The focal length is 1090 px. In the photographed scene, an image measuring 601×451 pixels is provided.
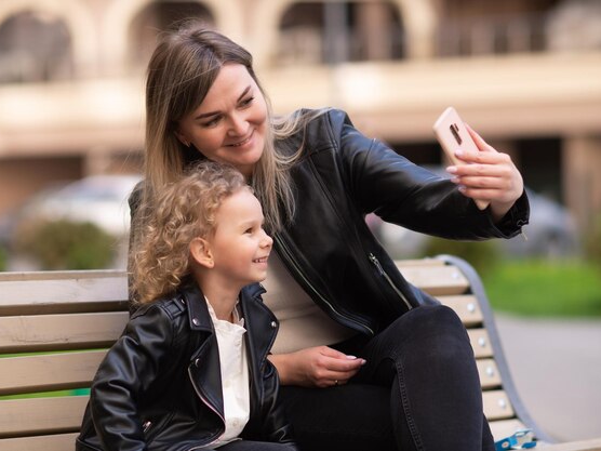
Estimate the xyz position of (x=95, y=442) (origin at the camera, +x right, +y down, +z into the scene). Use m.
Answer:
(-0.46, 0.48, 2.43)

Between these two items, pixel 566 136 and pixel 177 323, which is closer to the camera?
pixel 177 323

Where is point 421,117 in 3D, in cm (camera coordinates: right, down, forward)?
(302, -271, 2746)

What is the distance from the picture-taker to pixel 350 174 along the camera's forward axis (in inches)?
115

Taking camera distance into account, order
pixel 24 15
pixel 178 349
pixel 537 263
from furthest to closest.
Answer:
pixel 24 15 > pixel 537 263 > pixel 178 349

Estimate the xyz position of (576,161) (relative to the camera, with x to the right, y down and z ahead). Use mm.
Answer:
(6731, -1555, 26761)

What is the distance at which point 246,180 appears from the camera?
2912 millimetres

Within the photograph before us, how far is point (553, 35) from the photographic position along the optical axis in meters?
27.8

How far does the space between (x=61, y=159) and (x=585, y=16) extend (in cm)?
1563

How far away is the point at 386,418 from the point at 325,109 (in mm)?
865

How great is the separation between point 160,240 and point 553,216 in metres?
17.4

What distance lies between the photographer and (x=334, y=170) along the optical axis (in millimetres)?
2888

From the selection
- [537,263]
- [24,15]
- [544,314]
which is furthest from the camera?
[24,15]

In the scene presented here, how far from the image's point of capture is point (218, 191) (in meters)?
2.58

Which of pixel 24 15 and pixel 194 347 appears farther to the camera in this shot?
pixel 24 15

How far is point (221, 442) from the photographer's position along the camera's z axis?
2517mm

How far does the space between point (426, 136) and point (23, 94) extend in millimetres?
11156

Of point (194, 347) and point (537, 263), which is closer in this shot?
point (194, 347)

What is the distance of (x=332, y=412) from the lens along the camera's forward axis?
9.09 ft

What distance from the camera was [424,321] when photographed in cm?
265

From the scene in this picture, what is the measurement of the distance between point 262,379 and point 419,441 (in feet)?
1.42

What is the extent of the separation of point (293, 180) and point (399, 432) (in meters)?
0.76

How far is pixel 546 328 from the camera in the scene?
9.63 metres
